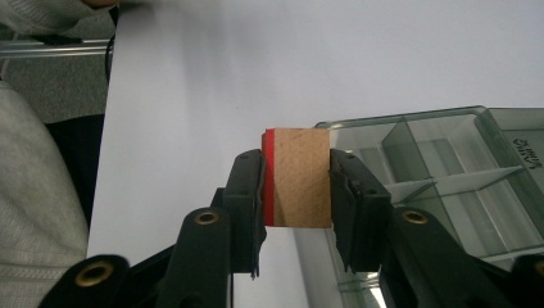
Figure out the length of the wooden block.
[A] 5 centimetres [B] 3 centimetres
B
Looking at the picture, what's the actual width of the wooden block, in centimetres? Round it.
2 centimetres
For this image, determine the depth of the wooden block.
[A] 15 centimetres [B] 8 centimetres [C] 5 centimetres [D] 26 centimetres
B
